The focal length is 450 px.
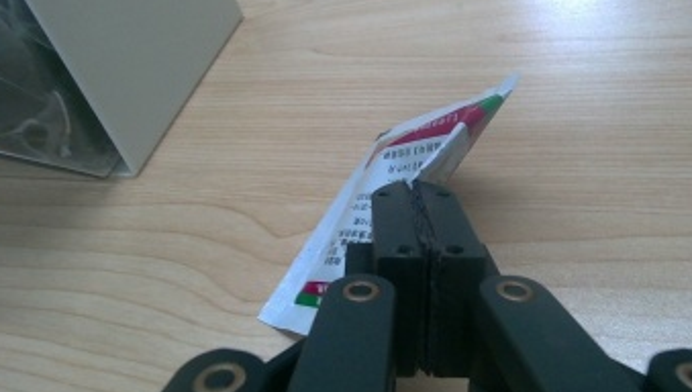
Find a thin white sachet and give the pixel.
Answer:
[358, 215]

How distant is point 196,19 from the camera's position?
234 millimetres

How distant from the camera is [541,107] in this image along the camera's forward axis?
163mm

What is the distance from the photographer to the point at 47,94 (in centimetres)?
17.5

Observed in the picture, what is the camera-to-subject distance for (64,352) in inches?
6.17

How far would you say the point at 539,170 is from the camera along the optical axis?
14.7 cm

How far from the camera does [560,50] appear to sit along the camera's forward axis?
0.178m

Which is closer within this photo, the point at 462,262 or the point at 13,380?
the point at 462,262

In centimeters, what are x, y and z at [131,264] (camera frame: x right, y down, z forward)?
(-8.0, 2.6, 17.2)

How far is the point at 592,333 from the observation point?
0.371ft

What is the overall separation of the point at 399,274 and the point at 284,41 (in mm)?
192

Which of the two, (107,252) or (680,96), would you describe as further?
(107,252)

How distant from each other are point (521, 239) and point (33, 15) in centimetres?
19.0

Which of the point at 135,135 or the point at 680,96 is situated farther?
the point at 135,135

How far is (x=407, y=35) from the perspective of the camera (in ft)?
0.699

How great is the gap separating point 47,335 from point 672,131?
227 mm

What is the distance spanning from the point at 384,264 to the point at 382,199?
30 millimetres

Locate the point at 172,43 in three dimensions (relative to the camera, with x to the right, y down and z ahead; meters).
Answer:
(-0.083, -0.074, 0.219)
